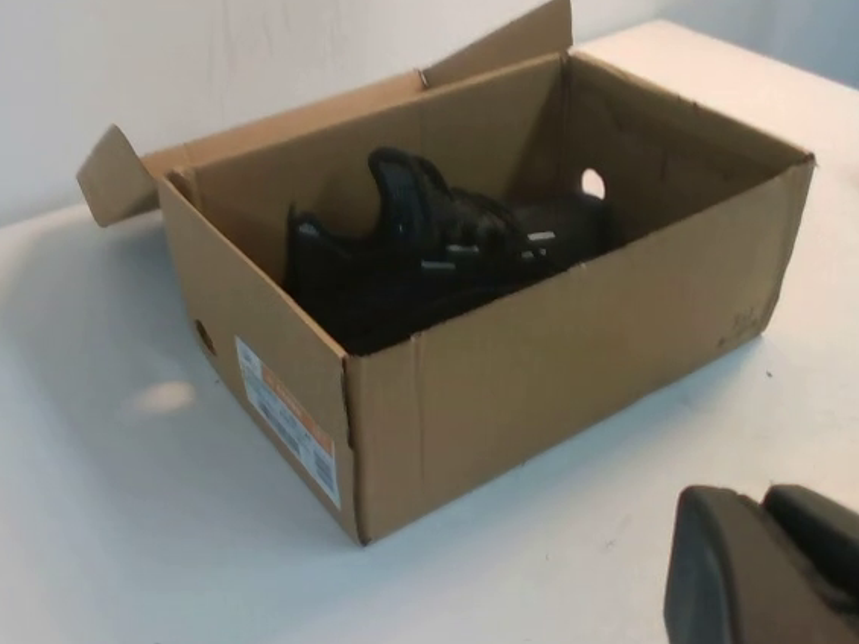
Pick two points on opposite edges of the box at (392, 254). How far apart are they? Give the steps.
Actual size ~ 32.8 cm
Edges: (207, 354), (684, 98)
Apparent size = sqrt((684 - 207)**2 + (354 - 98)**2) = 541 px
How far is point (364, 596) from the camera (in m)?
0.45
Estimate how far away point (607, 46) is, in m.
0.97
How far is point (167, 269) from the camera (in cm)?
68.2
